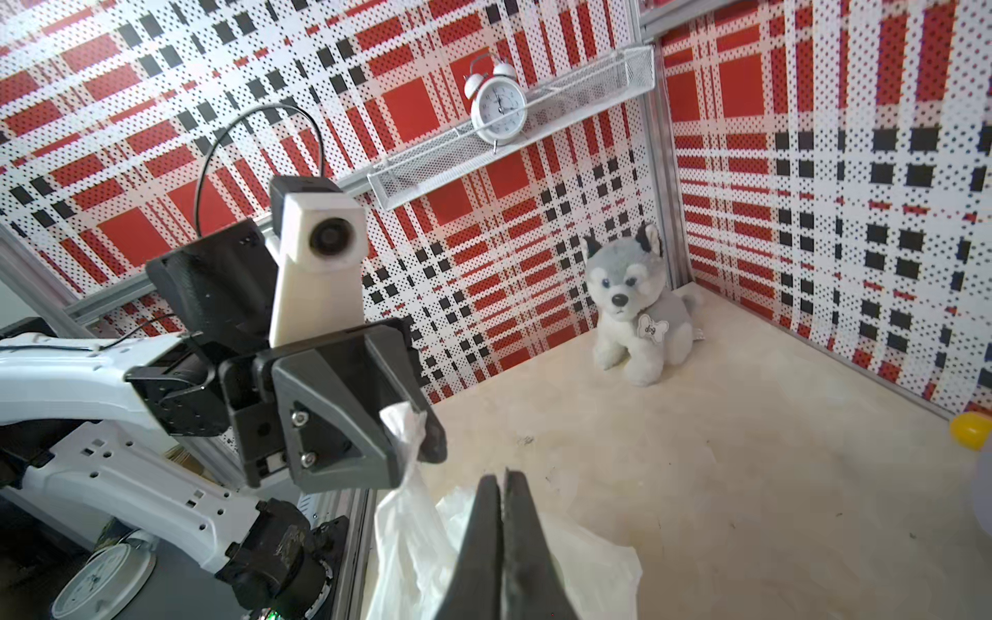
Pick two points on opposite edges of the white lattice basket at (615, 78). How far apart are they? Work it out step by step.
Physical size: about 45.2 cm
Opposite edges: (373, 190), (653, 60)
Size in pixels = sqrt((653 - 373)^2 + (190 - 60)^2) = 309 px
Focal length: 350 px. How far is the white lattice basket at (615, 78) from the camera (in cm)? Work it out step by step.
Depth = focal length * physical size / size in pixels = 350 * 45.2 / 309 = 51.2 cm
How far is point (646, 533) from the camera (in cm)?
39.6
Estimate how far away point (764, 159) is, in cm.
49.0
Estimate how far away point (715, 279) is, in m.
0.70
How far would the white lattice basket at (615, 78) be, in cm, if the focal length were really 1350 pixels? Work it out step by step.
Depth = focal length * physical size / size in pixels = 1350 * 45.2 / 309 = 197.5 cm
